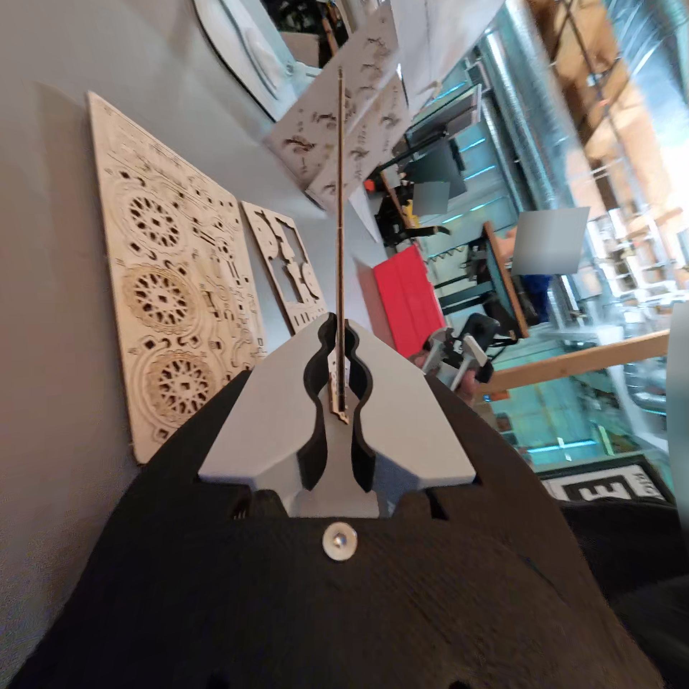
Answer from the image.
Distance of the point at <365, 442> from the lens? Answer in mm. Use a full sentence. The point at <365, 442> sits 72 mm from the camera.
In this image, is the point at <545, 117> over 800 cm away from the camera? no
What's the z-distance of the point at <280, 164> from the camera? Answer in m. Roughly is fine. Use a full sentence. Looking through the camera, the point at <280, 164> is about 0.34 m away.
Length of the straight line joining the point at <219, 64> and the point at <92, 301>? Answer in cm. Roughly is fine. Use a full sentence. The straight-line distance between the point at <219, 64> and the point at <92, 301> is 30 cm.
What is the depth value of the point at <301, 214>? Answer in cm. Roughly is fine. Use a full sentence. The camera is separated from the point at <301, 214> by 35 cm.
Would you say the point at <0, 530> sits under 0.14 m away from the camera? yes
